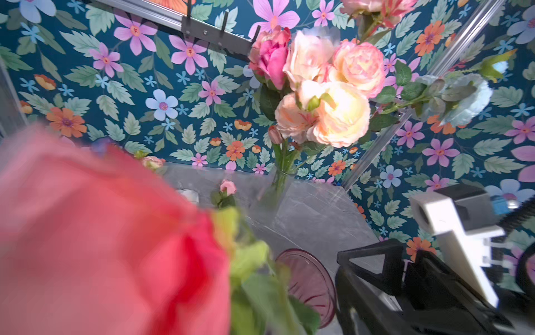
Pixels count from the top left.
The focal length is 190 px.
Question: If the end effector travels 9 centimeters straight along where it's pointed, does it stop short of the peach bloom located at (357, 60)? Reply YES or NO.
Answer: YES

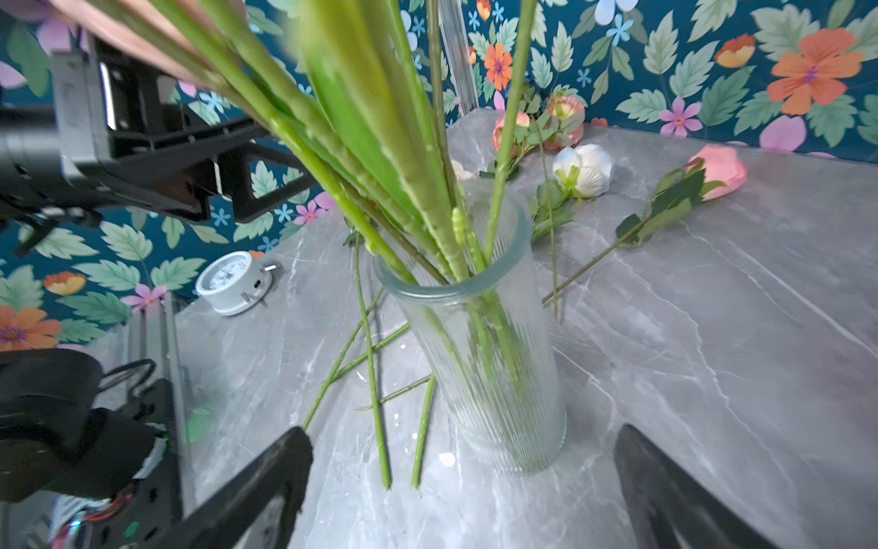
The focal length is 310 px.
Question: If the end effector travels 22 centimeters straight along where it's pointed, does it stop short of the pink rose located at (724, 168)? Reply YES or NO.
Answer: YES

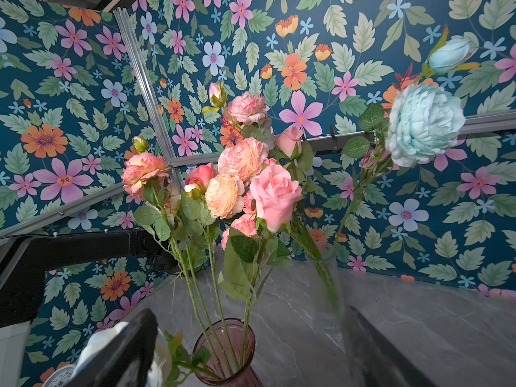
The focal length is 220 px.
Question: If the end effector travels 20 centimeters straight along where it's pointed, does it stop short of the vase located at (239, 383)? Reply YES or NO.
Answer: NO

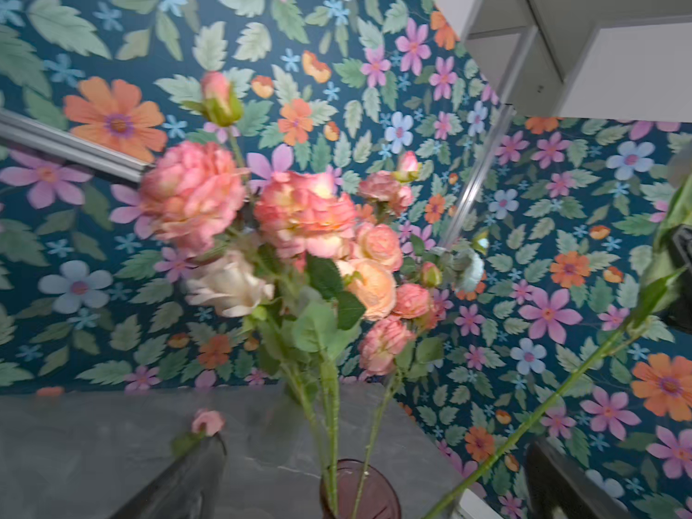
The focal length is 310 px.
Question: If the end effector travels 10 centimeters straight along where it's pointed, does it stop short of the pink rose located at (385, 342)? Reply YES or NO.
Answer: YES

